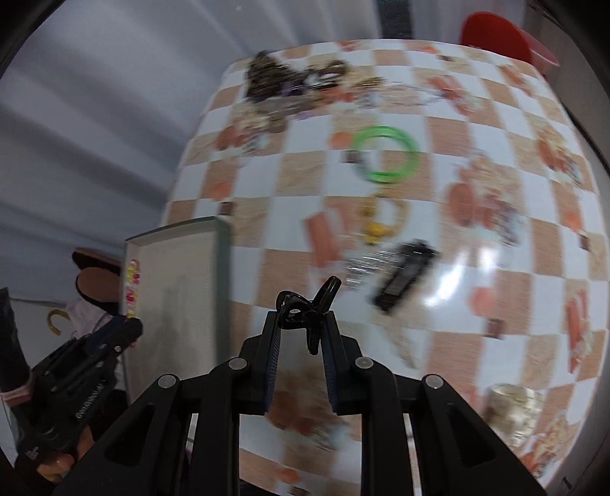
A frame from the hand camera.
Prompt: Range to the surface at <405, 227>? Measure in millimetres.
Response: 222 mm.

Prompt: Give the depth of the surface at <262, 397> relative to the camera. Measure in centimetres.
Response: 6.3 cm.

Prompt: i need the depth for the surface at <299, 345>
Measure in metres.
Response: 0.236 m.

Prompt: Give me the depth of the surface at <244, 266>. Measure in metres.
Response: 0.275 m.

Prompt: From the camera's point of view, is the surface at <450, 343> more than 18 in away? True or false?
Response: False.

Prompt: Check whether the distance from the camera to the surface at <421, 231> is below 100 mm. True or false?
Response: False.

